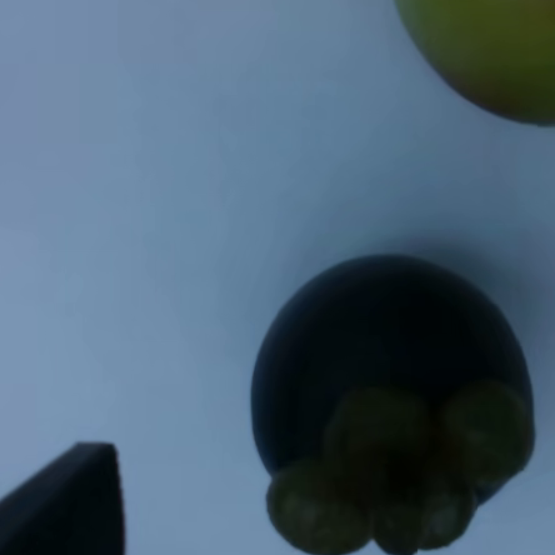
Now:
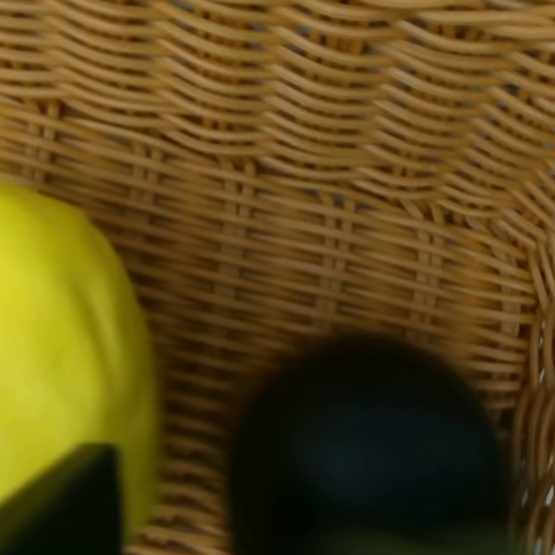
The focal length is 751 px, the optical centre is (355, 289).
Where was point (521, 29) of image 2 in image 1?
out of view
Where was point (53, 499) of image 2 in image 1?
on the gripper
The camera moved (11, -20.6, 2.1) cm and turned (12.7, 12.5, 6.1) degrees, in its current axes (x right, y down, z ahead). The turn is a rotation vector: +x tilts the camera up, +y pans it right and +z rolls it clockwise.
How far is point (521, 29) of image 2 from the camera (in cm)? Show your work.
Match in image 1: out of view, so can't triangulate
Depth by eye ≈ 15.1 cm
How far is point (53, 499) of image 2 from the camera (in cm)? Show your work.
Match in image 1: it moves with the camera, so can't triangulate
Depth by eye ≈ 10.1 cm
